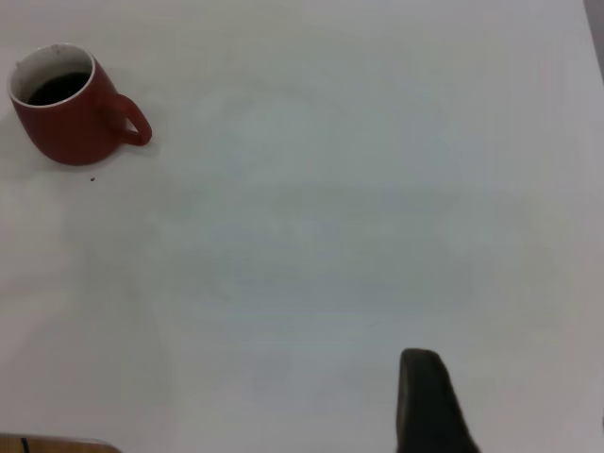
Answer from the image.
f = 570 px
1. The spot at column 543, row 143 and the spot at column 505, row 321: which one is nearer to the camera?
It's the spot at column 505, row 321.
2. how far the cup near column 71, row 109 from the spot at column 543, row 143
approx 45.7 cm
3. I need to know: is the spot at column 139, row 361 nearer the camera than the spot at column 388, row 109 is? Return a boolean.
True
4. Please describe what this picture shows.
A dark red mug with a pale rim stands near the upper left of a largely bare, whitish surface, with a black gripper finger visible at the lower edge.
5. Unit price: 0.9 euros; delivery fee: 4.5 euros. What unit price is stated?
The stated unit price is 0.9 euros.
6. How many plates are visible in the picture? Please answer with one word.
Zero
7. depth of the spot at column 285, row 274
It's about 51.8 cm away.
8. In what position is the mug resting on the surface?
Standing upright
